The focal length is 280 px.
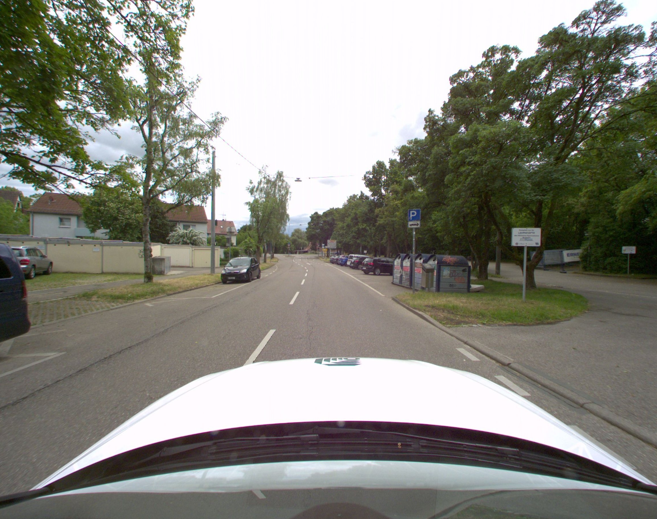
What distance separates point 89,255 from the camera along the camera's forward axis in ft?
59.9

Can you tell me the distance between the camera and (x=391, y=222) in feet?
92.2

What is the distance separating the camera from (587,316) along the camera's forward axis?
6697 millimetres

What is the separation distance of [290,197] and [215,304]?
34.6m

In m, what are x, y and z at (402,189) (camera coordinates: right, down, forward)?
(4.69, -4.39, 17.48)

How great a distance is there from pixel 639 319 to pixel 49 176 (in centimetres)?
1597

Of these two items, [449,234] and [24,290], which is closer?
[24,290]

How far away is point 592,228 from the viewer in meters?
22.2

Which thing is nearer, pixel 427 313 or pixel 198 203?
pixel 427 313

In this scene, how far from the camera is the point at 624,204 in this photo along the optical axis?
62.8 ft

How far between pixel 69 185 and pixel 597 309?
1638 cm

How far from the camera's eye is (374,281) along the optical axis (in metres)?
16.2

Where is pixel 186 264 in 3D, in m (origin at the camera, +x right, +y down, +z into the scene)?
(-16.07, 0.60, 31.80)

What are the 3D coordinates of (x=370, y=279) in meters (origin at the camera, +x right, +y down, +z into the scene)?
(2.64, 1.24, 17.30)

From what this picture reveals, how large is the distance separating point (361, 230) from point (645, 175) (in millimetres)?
36339

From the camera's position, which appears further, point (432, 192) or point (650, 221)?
point (650, 221)

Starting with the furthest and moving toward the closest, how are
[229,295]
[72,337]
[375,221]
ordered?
[375,221], [229,295], [72,337]

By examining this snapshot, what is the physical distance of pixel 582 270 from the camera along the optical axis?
23.9 m

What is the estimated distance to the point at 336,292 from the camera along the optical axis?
11.5 meters

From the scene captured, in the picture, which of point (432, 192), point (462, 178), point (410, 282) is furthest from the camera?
point (432, 192)

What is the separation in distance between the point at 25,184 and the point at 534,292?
16657 millimetres

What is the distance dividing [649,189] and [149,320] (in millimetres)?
26876

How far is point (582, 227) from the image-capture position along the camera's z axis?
108 ft
